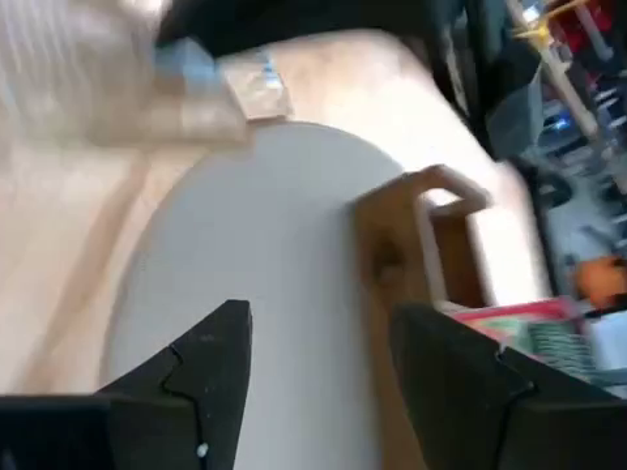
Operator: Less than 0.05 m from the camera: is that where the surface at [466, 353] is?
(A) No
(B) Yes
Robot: A
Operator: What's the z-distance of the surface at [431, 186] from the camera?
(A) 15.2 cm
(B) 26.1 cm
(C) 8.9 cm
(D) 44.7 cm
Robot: B
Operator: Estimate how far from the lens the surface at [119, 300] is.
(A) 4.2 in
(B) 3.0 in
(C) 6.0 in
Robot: C
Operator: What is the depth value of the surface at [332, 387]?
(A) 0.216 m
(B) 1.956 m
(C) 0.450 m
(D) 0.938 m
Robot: A
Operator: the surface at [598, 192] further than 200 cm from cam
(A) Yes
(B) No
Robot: A
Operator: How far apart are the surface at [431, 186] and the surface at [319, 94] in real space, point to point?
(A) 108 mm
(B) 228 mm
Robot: A
